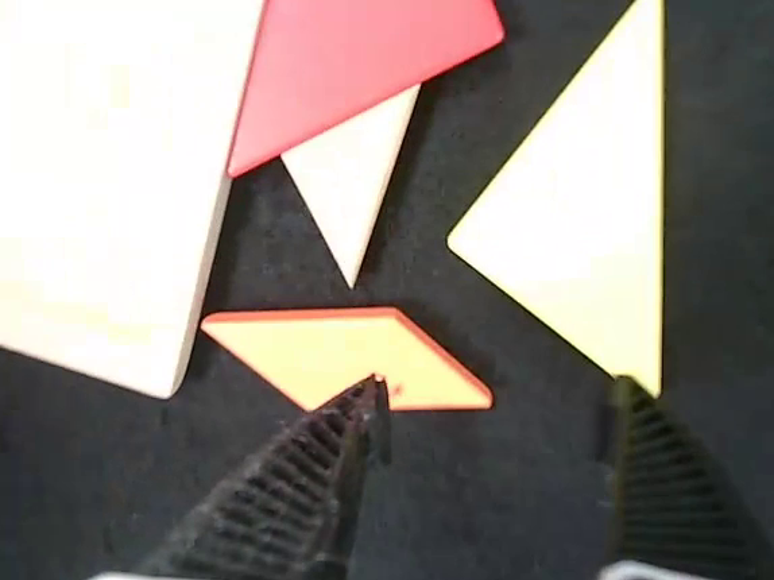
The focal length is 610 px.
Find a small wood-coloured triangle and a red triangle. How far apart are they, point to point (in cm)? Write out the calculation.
Small wood-coloured triangle: pixel (348, 176), depth ≈ 13.9 cm
Red triangle: pixel (358, 61), depth ≈ 13.1 cm
Difference across the image ≈ 2.3 cm
Depth difference = 13.9 − 13.1 = 0.8 cm
Straight-line distance = √(difference across the image² + depth difference²) = √(2.3² + 0.8²) = 2.4 cm
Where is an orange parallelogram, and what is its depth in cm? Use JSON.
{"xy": [344, 358], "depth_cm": 15.5}
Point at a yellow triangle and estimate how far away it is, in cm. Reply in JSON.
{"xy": [587, 250], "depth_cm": 14.6}
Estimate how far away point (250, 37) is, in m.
0.130
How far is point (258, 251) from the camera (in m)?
0.149
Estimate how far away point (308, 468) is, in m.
0.103
